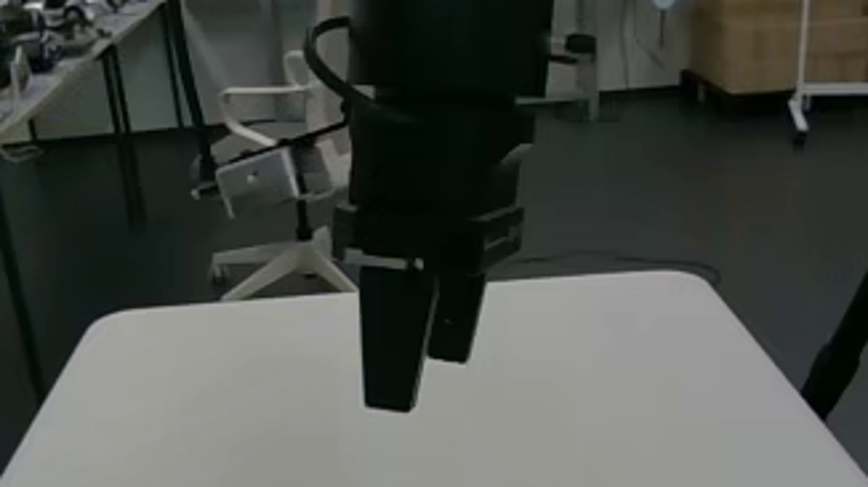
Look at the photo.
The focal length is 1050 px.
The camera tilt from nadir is 71 deg.
